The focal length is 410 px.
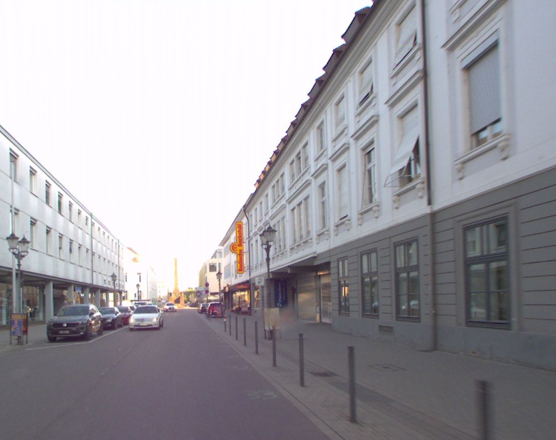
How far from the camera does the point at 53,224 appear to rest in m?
29.6

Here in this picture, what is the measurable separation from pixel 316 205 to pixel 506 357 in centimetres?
1383

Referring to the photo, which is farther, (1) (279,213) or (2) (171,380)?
(1) (279,213)

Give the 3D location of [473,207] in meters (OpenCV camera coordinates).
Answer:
(4.47, -0.18, 11.40)

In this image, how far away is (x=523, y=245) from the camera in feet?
32.2

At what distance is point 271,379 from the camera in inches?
304

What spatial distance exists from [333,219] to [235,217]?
2995cm

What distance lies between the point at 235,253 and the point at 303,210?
1236 inches

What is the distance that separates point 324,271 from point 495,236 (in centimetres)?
1550

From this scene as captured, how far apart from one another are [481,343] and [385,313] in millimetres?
4584

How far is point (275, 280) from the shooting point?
35270 millimetres

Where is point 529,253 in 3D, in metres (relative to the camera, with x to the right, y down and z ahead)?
(4.87, 0.80, 9.66)

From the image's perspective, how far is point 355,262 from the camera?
17.7 meters

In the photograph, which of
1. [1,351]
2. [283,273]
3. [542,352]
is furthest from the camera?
[283,273]

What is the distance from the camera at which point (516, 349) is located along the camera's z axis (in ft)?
31.7

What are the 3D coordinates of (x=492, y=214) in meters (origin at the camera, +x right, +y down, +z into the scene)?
(4.61, 0.00, 10.73)

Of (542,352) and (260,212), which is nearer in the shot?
(542,352)

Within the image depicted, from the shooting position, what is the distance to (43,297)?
116 ft

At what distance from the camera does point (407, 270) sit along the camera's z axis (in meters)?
14.0

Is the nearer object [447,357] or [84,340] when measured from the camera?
[447,357]

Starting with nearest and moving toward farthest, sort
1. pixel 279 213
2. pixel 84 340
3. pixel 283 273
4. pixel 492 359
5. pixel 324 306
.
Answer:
pixel 492 359, pixel 84 340, pixel 324 306, pixel 279 213, pixel 283 273

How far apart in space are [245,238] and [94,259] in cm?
1764

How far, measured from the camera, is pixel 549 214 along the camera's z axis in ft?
30.7
